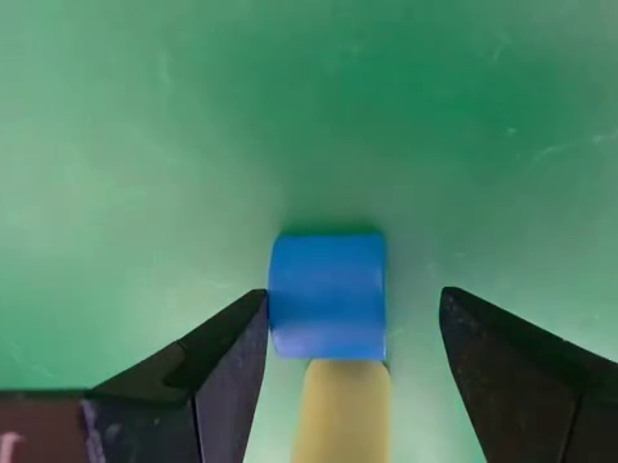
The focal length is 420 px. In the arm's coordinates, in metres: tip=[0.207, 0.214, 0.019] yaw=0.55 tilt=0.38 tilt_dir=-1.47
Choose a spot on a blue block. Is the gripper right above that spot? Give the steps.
Blue block: pixel (327, 295)
Going straight down, the gripper lands at: (352, 304)
Gap right in the image ≈ -0.006 m
Gap up in the image ≈ 0.005 m
Image right, in the arm's axes = (cos(yaw), sin(yaw)) = (cos(0.55), sin(0.55)) = (0.853, 0.523)
Image up, in the arm's axes = (-sin(yaw), cos(yaw)) = (-0.523, 0.853)
Move = gap right × image right + gap up × image up = -0.006 × (0.853, 0.523) + 0.005 × (-0.523, 0.853) = (-0.008, 0.001) m
Goal = tip + move = (0.207, 0.214) + (-0.008, 0.001) = (0.199, 0.215) m
Length of the move = √((-0.008)² + 0.001²) = 0.008 m
Lined up (within 0.02 m)? 0.008 < 0.02, so yes
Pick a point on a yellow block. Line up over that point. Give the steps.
Yellow block: pixel (340, 412)
Going straight down, the gripper lands at: (352, 304)
Gap right in the image ≈ 0.001 m
Gap up in the image ≈ -0.030 m
Image right, in the arm's axes = (cos(yaw), sin(yaw)) = (cos(0.55), sin(0.55)) = (0.853, 0.523)
Image up, in the arm's axes = (-sin(yaw), cos(yaw)) = (-0.523, 0.853)
Move = gap right × image right + gap up × image up = 0.001 × (0.853, 0.523) + (-0.030) × (-0.523, 0.853) = (0.017, -0.025) m
Goal = tip + move = (0.207, 0.214) + (0.017, -0.025) = (0.224, 0.189) m
Length of the move = √(0.017² + (-0.025)²) = 0.030 m
Lined up before moving (within 0.02 m)? 0.030 ≥ 0.02, so no
